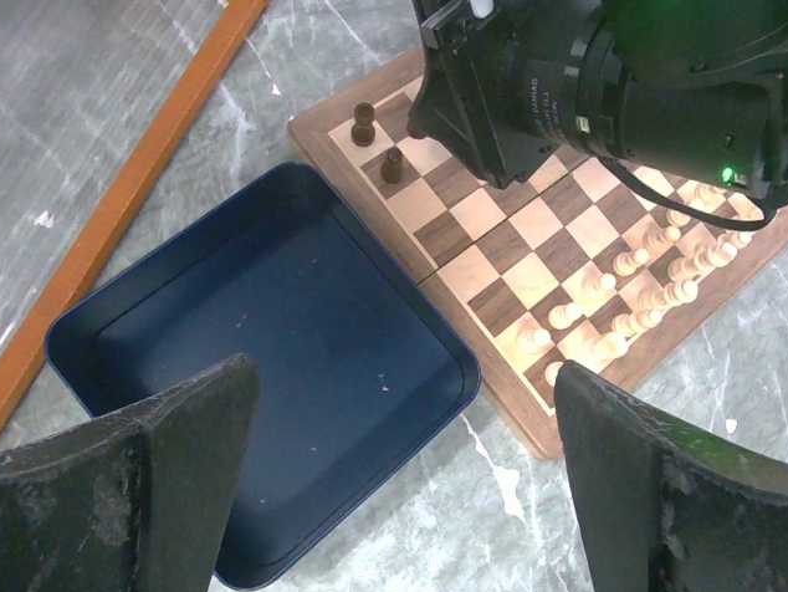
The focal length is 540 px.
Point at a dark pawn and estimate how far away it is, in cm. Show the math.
Location: (363, 131)
Edges: (362, 103), (362, 146)
Span in pixels = 146 - 103 = 43 px
True span ≈ 2.9 cm
Distance from the camera = focal length · true span / span in pixels = 540 · 2.9 / 43 = 36.4 cm
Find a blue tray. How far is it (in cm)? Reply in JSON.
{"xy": [275, 285], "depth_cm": 36.5}
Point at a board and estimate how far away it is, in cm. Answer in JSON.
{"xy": [499, 249], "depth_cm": 37.0}
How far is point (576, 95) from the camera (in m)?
0.20
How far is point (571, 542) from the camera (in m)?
0.36
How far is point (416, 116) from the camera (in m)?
0.31
